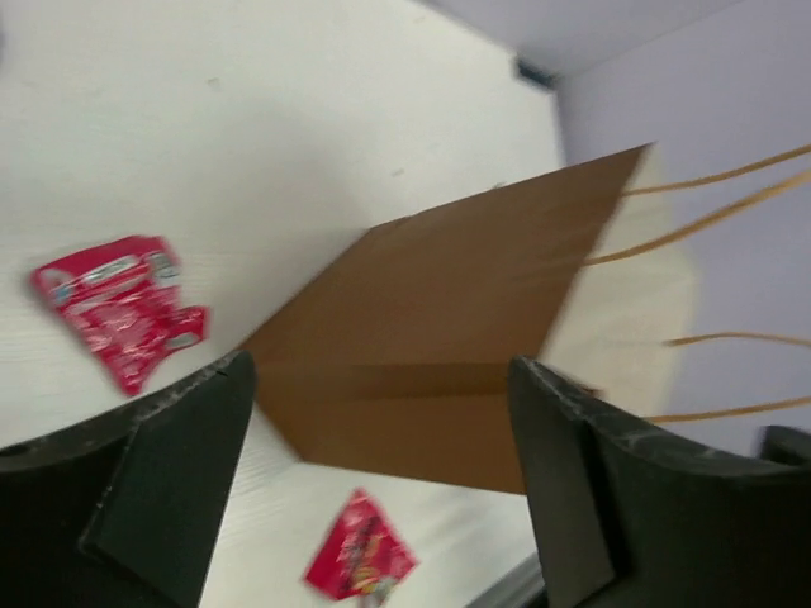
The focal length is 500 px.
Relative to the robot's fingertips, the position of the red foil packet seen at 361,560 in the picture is lower.
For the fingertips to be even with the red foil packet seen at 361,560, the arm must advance 2.1 centimetres.
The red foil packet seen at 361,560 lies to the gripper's left.
